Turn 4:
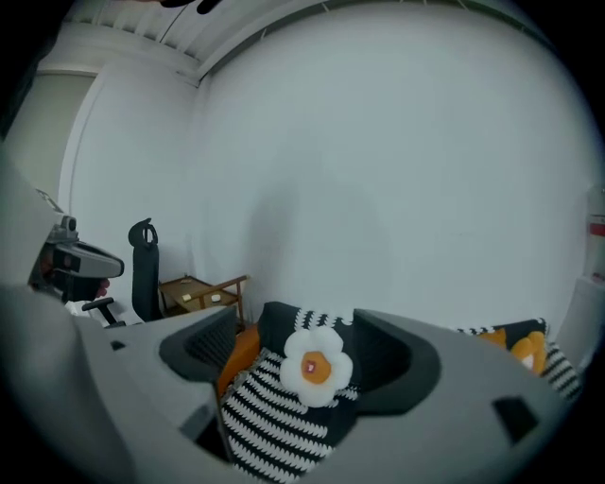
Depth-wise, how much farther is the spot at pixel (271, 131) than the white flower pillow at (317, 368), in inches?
8
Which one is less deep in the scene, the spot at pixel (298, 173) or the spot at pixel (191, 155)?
spot at pixel (298, 173)
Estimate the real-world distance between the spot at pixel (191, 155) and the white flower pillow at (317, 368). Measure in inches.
69
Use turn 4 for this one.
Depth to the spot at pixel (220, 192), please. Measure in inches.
34
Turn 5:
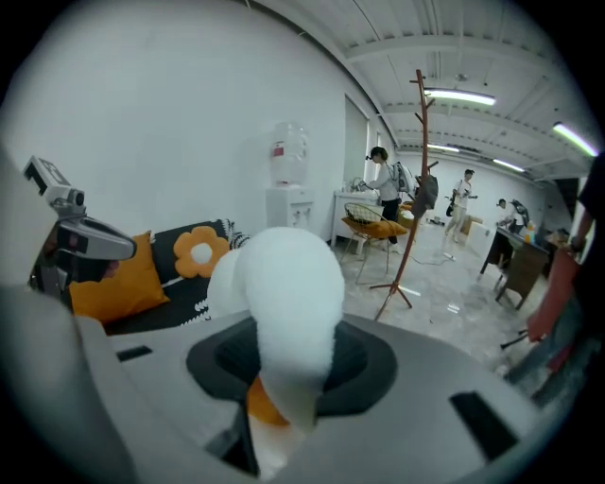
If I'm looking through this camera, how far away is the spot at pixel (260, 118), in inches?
34
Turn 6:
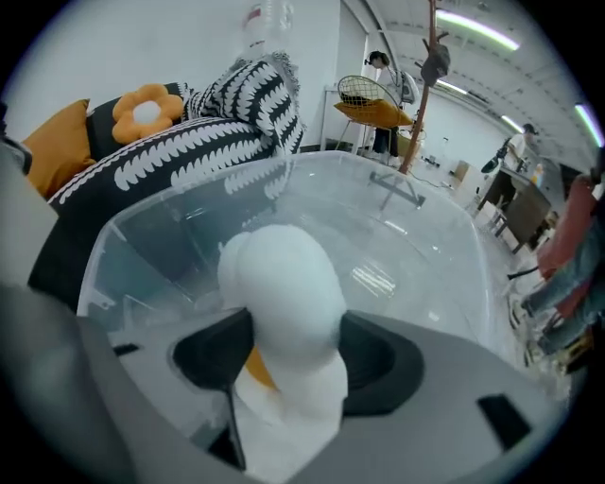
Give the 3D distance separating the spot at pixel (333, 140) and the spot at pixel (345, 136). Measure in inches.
11
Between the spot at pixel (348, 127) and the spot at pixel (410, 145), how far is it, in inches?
38
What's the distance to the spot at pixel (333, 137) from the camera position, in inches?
56
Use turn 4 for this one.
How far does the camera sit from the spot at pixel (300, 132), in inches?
23
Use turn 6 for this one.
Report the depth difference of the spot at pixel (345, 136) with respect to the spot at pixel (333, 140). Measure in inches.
-9
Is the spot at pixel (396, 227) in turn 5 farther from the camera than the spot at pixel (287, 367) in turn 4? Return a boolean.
True
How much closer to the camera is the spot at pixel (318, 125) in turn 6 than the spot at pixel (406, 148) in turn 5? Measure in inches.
92
